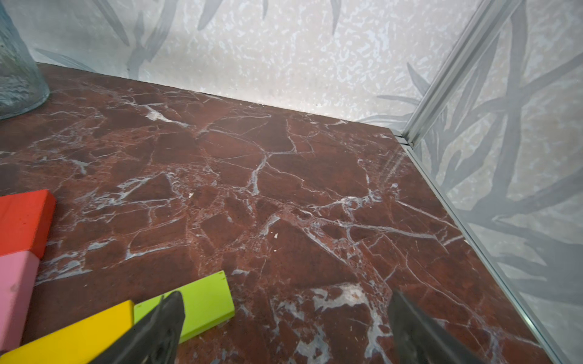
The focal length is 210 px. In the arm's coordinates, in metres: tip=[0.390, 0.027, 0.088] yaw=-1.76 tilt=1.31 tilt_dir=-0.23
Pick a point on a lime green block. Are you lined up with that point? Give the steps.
Lime green block: at (209, 307)
Spot straight below the gripper: (266, 346)
Gap right in the image ≈ -0.043 m
Gap up in the image ≈ 0.016 m
Image right, in the arm's axes = (cos(yaw), sin(yaw)) = (cos(-1.76), sin(-1.76)) = (-0.188, -0.982)
Image up, in the arm's axes = (-sin(yaw), cos(yaw)) = (0.982, -0.188)
Move = gap right × image right + gap up × image up = -0.043 × (-0.188, -0.982) + 0.016 × (0.982, -0.188) = (0.024, 0.039) m
Target = tip + move = (0.390, 0.027) + (0.024, 0.039) = (0.414, 0.066) m
Distance to move = √(0.024² + 0.039²) = 0.046 m
Lined up (within 0.02 m)? 0.046 ≥ 0.02, so no
